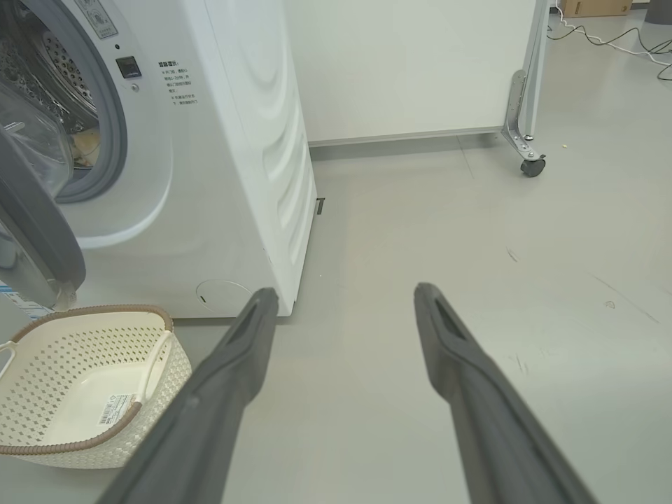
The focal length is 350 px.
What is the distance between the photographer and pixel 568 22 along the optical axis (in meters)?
2.161

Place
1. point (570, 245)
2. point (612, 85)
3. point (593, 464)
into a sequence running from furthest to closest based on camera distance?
point (612, 85) > point (570, 245) > point (593, 464)

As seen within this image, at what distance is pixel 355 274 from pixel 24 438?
0.629 metres

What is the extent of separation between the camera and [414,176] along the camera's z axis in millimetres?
1030

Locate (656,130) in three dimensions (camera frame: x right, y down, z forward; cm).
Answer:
(104.5, -39.8, 106.8)

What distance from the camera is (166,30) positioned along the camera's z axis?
34.6 cm

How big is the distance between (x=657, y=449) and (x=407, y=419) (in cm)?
34.6

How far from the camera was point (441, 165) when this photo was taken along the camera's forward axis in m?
1.055

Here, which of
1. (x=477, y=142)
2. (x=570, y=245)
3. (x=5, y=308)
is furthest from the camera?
(x=477, y=142)

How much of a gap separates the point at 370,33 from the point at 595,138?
2.586 feet

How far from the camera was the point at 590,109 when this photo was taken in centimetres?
122.1

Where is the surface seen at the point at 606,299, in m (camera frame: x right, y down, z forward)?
(0.515, 0.090, 0.637)

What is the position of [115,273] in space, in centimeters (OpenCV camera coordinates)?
(-38.8, 3.8, 61.8)

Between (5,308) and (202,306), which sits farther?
(5,308)

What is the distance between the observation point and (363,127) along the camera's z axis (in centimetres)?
106.4

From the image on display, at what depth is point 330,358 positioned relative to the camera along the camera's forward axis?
624mm

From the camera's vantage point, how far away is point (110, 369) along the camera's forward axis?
0.654 meters

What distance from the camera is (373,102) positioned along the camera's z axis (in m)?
1.013

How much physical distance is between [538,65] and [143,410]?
119.7cm

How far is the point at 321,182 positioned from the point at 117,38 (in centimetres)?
72.6

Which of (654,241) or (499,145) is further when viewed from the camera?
(499,145)

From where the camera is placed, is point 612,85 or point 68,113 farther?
point 612,85

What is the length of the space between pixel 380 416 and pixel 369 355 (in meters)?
0.107
